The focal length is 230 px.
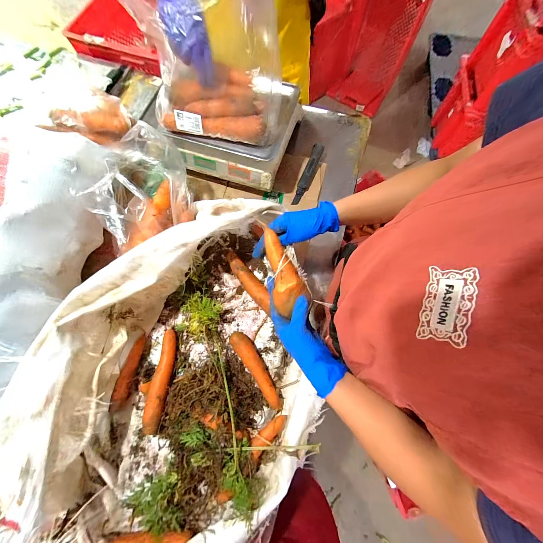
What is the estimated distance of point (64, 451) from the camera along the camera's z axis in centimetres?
36.1

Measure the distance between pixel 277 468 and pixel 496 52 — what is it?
5.908ft

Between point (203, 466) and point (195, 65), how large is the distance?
0.75 metres

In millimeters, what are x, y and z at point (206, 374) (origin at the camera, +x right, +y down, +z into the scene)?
(-123, 196, 435)

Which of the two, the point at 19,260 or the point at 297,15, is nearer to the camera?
the point at 19,260

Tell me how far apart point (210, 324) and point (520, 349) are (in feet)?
1.51

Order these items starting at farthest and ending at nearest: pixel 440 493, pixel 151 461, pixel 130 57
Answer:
pixel 130 57 → pixel 151 461 → pixel 440 493

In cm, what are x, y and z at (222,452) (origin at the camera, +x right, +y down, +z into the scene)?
(-9.1, 33.3, 42.0)

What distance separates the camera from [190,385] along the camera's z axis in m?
0.43

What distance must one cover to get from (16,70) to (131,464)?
3.986ft

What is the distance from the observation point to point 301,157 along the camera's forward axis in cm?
63.7

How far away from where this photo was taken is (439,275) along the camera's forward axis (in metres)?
0.19

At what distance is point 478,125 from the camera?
1.10 meters

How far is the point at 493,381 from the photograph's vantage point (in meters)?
0.15

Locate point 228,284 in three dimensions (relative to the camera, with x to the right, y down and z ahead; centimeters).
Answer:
(-10.3, 3.1, 54.2)

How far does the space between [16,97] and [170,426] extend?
3.523 ft

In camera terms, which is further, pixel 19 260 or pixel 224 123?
pixel 224 123

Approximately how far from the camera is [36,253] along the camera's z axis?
409 millimetres

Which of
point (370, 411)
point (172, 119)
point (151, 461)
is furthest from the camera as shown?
point (172, 119)

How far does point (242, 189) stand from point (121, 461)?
64.4 cm

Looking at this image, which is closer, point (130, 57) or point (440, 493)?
point (440, 493)

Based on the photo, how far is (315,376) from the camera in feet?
1.11

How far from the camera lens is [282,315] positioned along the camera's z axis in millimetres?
376
